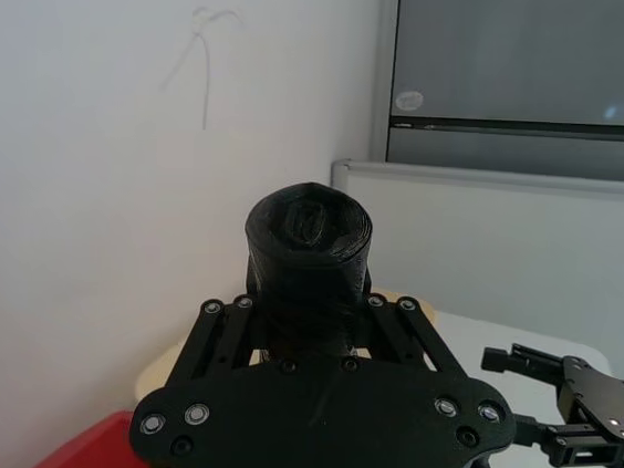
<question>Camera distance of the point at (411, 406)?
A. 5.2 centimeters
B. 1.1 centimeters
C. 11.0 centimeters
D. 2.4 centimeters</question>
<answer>C</answer>
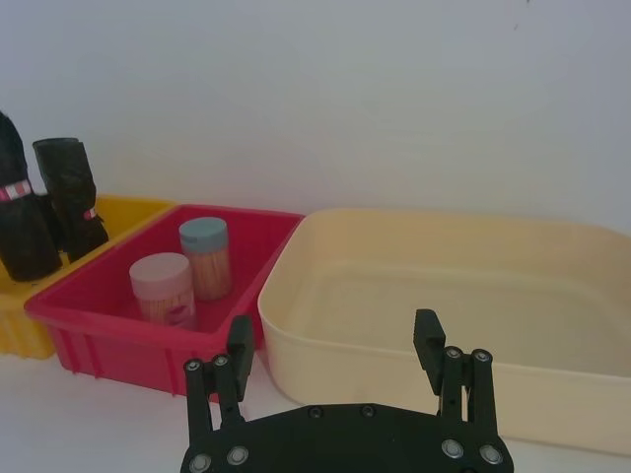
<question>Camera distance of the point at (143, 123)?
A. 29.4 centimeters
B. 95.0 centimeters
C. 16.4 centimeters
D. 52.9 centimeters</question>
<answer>D</answer>
